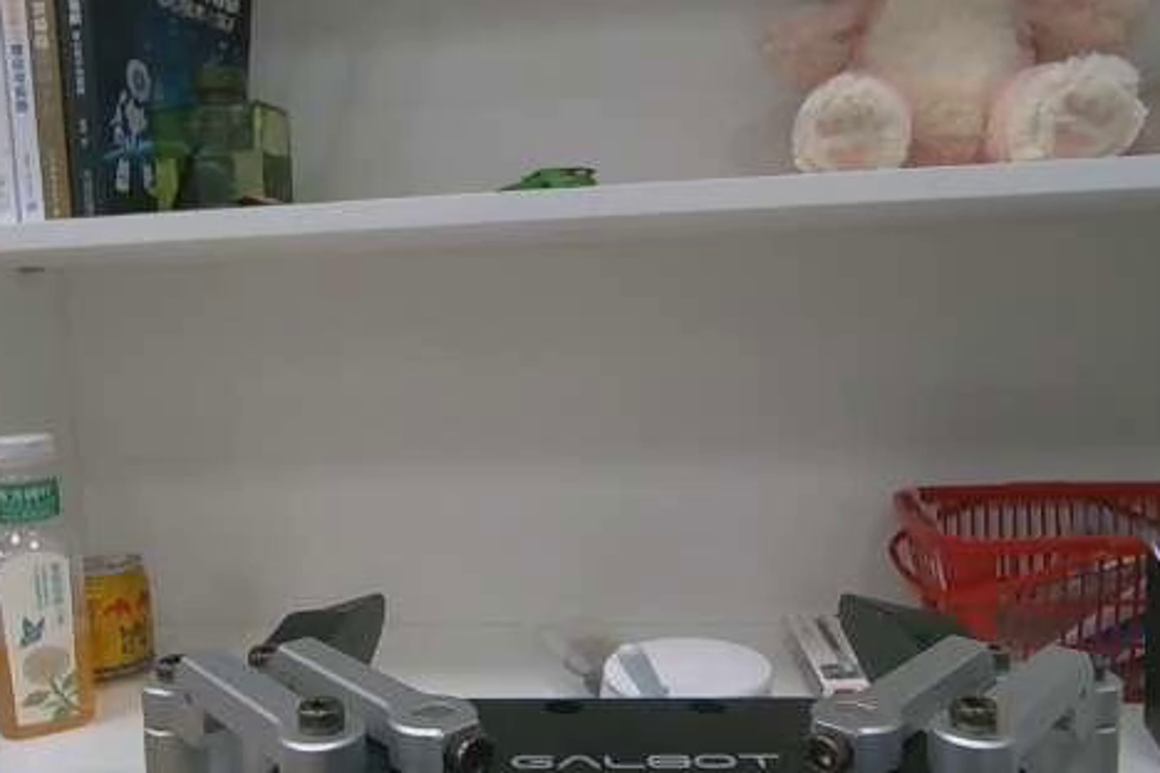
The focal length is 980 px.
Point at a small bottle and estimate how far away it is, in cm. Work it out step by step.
Location: (45, 692)
Endpoints: (15, 437), (49, 732)
Size in the image = sqrt((49 - 15)^2 + (732 - 437)^2) = 297 px
True size ≈ 20.4 cm
Distance from the camera = focal length * true size / size in the image = 980 * 20.4 / 297 = 67.3 cm
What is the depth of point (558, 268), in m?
0.819
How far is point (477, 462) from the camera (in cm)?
84.5
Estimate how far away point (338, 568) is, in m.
0.870
